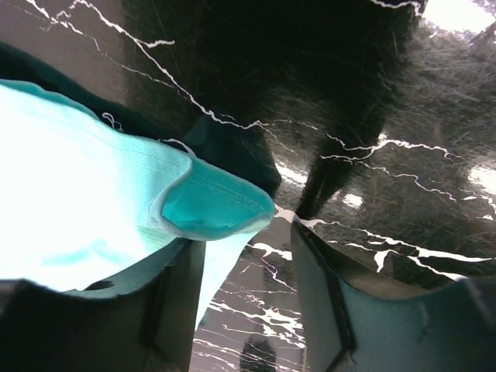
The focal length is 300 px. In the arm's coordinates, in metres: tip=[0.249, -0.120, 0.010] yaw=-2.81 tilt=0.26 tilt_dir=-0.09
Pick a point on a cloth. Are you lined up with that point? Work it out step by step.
Cloth: at (95, 197)
Where the gripper would land: (247, 228)
Error right in the image: about -0.077 m
Error up in the image: about 0.009 m
Image right, in the arm's axes = (cos(yaw), sin(yaw)) = (cos(-2.81), sin(-2.81)) = (-0.946, -0.326)
Image up, in the arm's axes = (-sin(yaw), cos(yaw)) = (0.326, -0.946)
Move = error right * image right + error up * image up = -0.077 * (-0.946, -0.326) + 0.009 * (0.326, -0.946) = (0.076, 0.017) m
Target = tip + move = (0.249, -0.120) + (0.076, 0.017) = (0.325, -0.103) m
Length of the move = sqrt(0.076^2 + 0.017^2) = 0.078 m
Lined up (within 0.02 m)? 0.078 >= 0.02, so no
